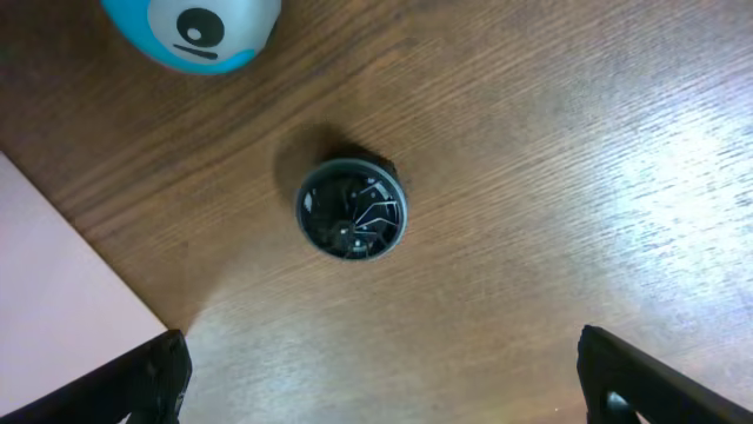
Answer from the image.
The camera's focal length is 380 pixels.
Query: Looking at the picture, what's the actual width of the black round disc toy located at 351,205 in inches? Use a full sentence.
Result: To fit around the black round disc toy located at 351,205, the fingers should spread 2.0 inches.
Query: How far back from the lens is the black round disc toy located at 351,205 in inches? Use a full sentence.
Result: From the viewpoint of this photo, the black round disc toy located at 351,205 is 6.8 inches away.
